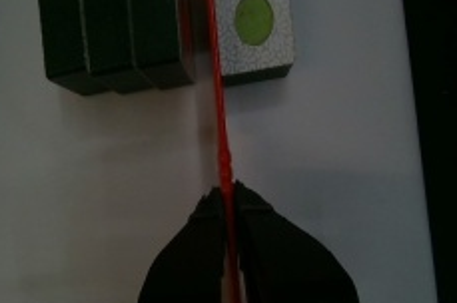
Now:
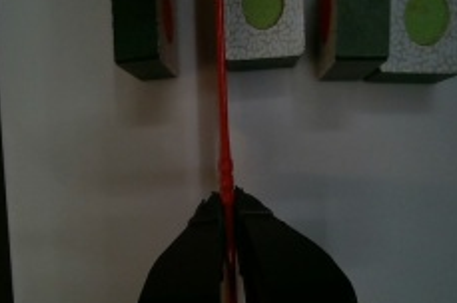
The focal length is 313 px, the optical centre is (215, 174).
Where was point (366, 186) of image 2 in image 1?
[286, 169]
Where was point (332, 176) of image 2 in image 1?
[253, 163]
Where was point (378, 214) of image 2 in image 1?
[299, 195]
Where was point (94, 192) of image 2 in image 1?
[34, 199]
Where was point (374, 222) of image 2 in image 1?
[296, 203]
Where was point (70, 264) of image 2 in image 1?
[14, 271]
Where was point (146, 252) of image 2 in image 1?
[85, 252]
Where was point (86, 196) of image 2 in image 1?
[27, 204]
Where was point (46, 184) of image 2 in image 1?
out of view
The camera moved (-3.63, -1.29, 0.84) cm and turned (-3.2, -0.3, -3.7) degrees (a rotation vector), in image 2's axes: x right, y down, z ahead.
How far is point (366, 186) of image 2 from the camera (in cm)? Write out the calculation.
Match in image 1: (286, 169)
Lens distortion: small
Corrected for the turn = (286, 169) rotated by (3.2, 0.3, 3.7) degrees = (289, 156)
Disparity in x = 289 − 366 = -77 px
Pixels from centre = 289 − 215 = 74 px
Depth = (focal length × move right − pixels from centre × move ahead) ÷ disparity = (313 × (-3.63) − 74 × 0.84) ÷ (-77) = (-1136.19 − 62.16) ÷ (-77) = -1198.35 ÷ (-77) = 15.6 cm
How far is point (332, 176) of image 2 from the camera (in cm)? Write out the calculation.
Match in image 1: (253, 163)
Lens distortion: small
Corrected for the turn = (253, 163) rotated by (3.2, 0.3, 3.7) degrees = (256, 148)
Disparity in x = 256 − 332 = -76 px
Pixels from centre = 256 − 215 = 41 px
Depth = (focal length × move right − pixels from centre × move ahead) ÷ disparity = (313 × (-3.63) − 41 × 0.84) ÷ (-76) = (-1136.19 − 34.44) ÷ (-76) = -1170.63 ÷ (-76) = 15.4 cm
